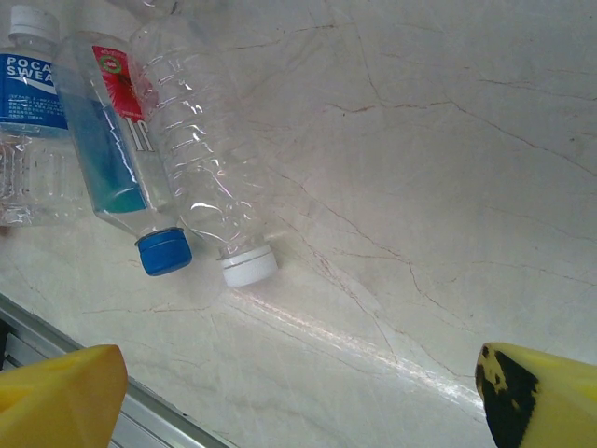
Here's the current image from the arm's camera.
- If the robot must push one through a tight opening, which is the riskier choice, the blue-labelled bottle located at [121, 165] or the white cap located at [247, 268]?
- the blue-labelled bottle
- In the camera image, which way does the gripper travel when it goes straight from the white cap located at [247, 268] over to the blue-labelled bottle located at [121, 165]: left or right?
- left
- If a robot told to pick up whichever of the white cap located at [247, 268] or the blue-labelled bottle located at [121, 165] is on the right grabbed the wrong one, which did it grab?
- the blue-labelled bottle
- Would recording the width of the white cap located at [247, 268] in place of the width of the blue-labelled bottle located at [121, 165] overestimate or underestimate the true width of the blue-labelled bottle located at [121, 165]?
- underestimate
